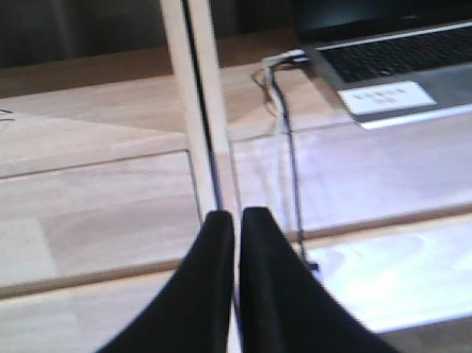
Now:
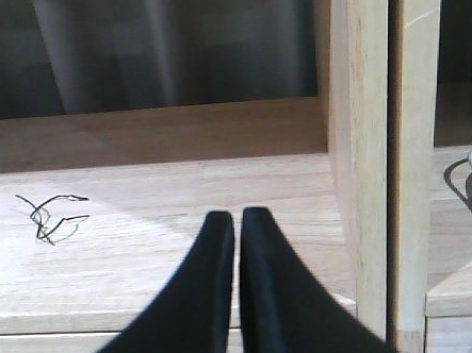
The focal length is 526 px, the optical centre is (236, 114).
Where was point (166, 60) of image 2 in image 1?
[66, 27]
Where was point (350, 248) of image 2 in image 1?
[181, 105]
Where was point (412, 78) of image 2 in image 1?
out of view
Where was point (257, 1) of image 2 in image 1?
out of view
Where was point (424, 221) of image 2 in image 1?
[215, 78]
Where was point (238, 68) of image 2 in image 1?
[123, 32]
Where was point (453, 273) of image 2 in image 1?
[243, 116]
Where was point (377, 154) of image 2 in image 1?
[181, 36]
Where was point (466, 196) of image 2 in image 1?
[262, 84]
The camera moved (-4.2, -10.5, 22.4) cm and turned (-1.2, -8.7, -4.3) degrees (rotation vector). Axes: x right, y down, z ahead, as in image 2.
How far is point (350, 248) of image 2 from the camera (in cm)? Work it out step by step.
In image 1: (181, 105)
Lens distortion: small
Corrected for the turn = (181, 105) rotated by (1.2, 8.7, 4.3) degrees = (262, 93)
Parallax in y = 93 - 248 = -155 px
Pixels from centre = 93 - 114 = -21 px
Depth = (focal length × move down - pixels from centre × move ahead) / parallax = (526 × (-10.5) - (-21) × 22.4) / (-155) = (-5523 - (-470.4)) / (-155) = -5052.6 / (-155) = 32.6 cm
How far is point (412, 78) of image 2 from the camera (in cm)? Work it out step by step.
In image 1: out of view, so can't triangulate
Estimated depth ≈ 25.6 cm
